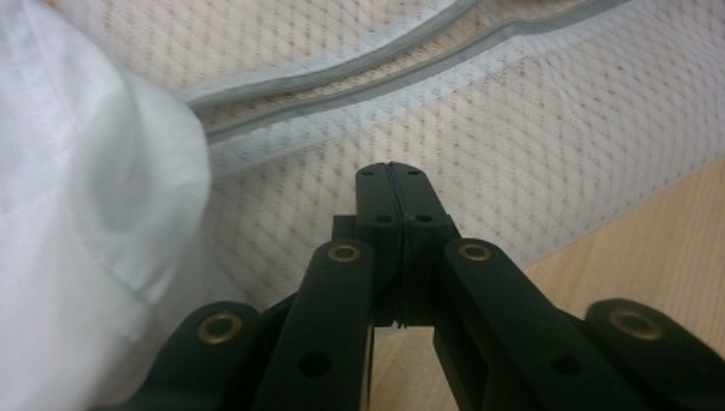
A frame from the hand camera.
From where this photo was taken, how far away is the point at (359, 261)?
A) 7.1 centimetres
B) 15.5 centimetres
A
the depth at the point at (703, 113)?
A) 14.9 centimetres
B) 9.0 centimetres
A
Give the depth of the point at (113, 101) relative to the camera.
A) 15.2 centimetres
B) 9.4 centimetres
B
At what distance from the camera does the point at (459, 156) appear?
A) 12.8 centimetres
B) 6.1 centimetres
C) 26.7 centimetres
A
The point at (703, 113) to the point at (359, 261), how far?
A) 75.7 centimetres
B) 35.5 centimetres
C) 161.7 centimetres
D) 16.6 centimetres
D
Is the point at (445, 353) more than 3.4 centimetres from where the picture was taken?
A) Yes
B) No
A
